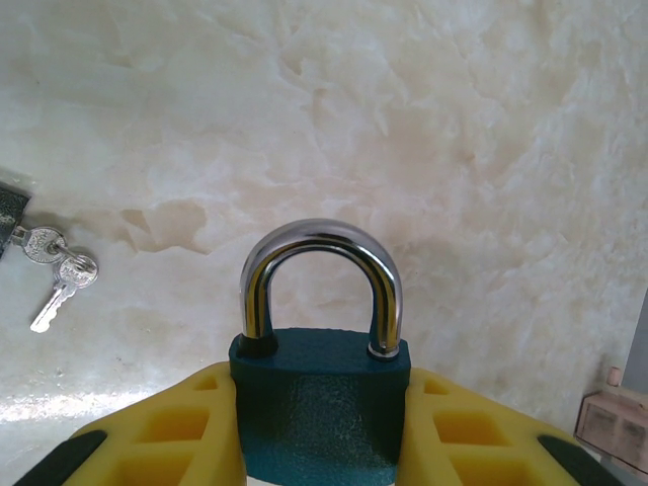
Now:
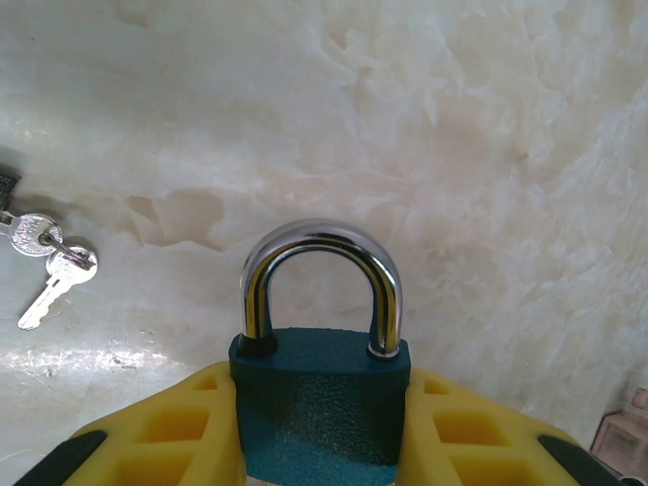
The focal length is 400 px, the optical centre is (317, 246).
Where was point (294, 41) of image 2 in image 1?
[256, 70]
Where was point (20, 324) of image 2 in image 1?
[32, 327]
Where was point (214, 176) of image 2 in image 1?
[195, 189]
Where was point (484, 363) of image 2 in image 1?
[459, 350]
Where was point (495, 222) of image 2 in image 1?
[452, 217]
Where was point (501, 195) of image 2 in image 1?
[455, 193]
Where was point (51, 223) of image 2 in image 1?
[57, 234]
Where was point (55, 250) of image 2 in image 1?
[61, 258]
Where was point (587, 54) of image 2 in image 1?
[515, 66]
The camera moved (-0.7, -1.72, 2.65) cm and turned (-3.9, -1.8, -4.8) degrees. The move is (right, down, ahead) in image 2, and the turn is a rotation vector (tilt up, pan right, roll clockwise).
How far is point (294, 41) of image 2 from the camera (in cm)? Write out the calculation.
Match in image 1: (256, 70)
Lens distortion: small
Corrected for the turn = (256, 70) rotated by (3.9, 1.8, 4.8) degrees = (283, 33)
Parallax in x = 283 - 294 = -11 px
Pixels from centre = 283 - 317 = -34 px
Depth = (focal length * move right - pixels from centre * move ahead) / parallax = (400 * (-0.7) - (-34) * 2.65) / (-11) = (-280 - (-90.1)) / (-11) = -189.9 / (-11) = 17.3 cm
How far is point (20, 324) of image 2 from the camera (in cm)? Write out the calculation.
Match in image 1: (32, 327)
Lens distortion: small
Corrected for the turn = (32, 327) rotated by (3.9, 1.8, 4.8) degrees = (49, 275)
Parallax in y = 275 - 324 = -49 px
Pixels from centre = 275 - 246 = 29 px
Depth = (focal length * move down - pixels from centre * move ahead) / parallax = (400 * (-1.72) - 29 * 2.65) / (-49) = (-688 - 76.85) / (-49) = -764.85 / (-49) = 15.6 cm
